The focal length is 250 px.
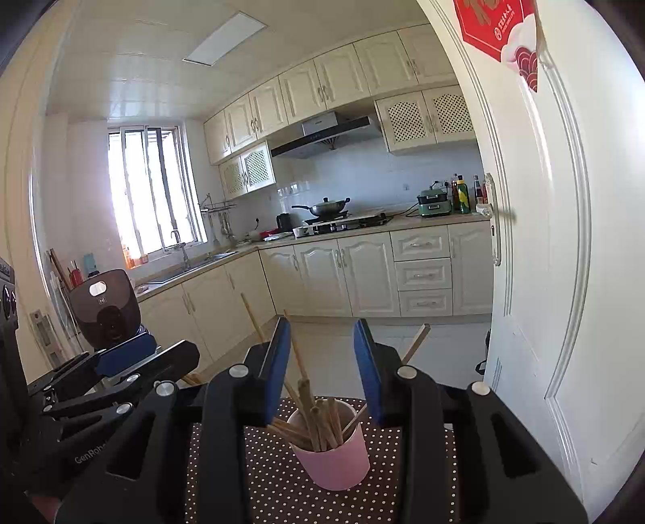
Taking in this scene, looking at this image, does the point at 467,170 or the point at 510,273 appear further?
the point at 467,170

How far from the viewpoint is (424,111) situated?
4.702 ft

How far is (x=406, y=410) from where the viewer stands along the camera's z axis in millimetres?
65

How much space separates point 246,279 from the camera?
203.7 cm

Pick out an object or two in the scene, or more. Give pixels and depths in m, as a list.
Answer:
- cup [333, 460]: 0.184 m

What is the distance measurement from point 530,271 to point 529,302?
0.222 ft

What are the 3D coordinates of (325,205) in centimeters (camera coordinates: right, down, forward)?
(3.3, -47.1, 202.2)

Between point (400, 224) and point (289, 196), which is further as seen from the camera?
point (289, 196)

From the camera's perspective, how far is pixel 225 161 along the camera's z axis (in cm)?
239.1

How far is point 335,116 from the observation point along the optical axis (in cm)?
168.3

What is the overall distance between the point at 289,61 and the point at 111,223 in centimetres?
196.2

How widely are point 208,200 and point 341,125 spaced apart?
1558 mm

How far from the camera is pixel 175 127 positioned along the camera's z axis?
2.02 metres

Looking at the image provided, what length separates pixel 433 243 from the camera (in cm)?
148.7

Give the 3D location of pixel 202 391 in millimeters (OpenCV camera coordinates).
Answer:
(-42, 45, 71)

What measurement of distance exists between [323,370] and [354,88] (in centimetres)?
197.6

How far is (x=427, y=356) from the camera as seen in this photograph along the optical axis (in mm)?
1325

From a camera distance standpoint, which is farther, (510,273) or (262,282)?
(262,282)
